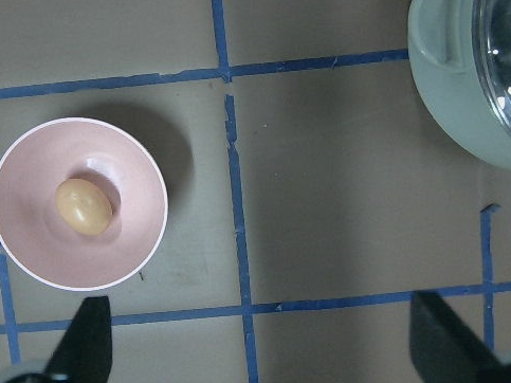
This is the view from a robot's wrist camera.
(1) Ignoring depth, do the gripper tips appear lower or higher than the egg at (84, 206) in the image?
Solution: Lower
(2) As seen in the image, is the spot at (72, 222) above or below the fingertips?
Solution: Above
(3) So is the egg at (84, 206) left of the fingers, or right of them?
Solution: Left
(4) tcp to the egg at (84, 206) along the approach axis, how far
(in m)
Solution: 0.281 m
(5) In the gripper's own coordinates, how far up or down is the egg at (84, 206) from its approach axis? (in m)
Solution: Down by 0.042 m
